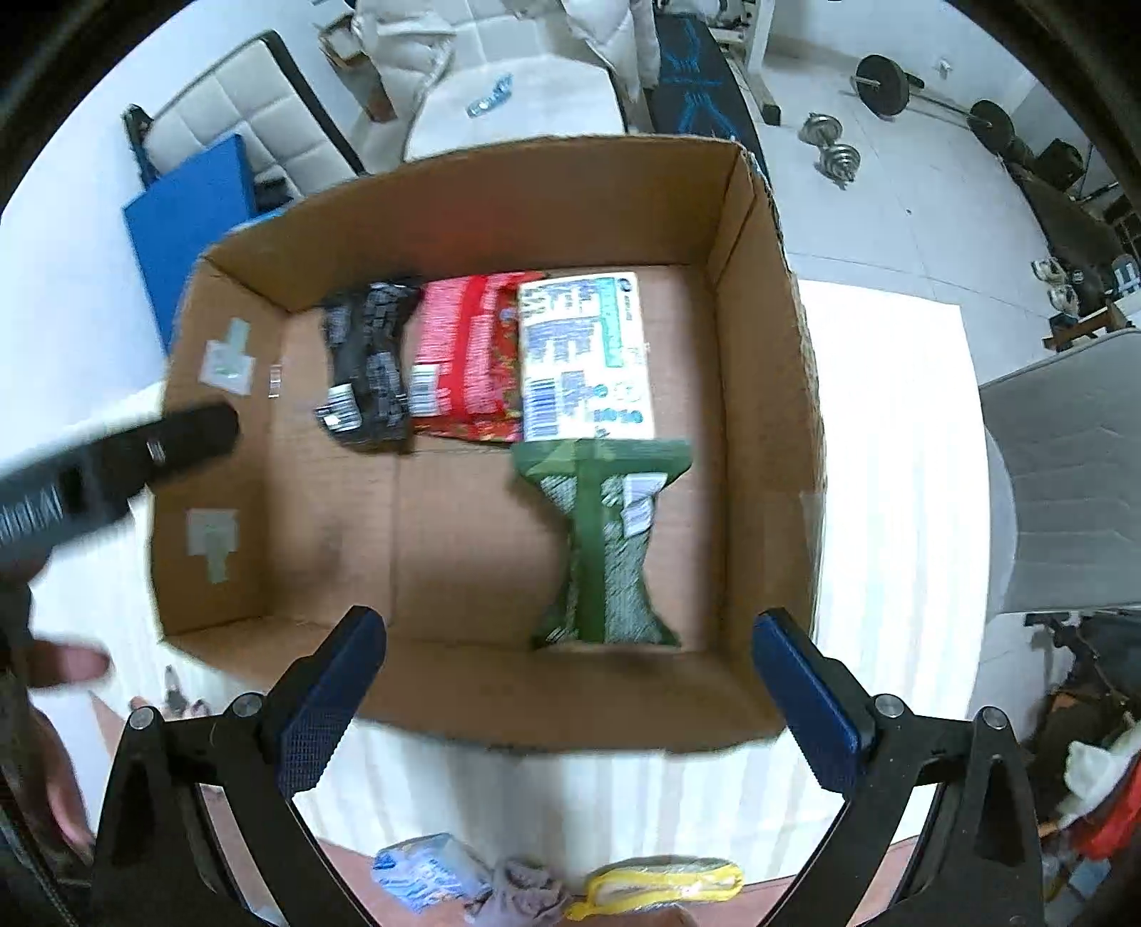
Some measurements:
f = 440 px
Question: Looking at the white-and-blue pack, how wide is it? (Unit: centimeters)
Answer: ~6.1 cm

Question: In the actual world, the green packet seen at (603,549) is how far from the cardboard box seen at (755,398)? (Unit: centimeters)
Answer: ~9.7 cm

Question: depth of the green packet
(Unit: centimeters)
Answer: ~17.9 cm

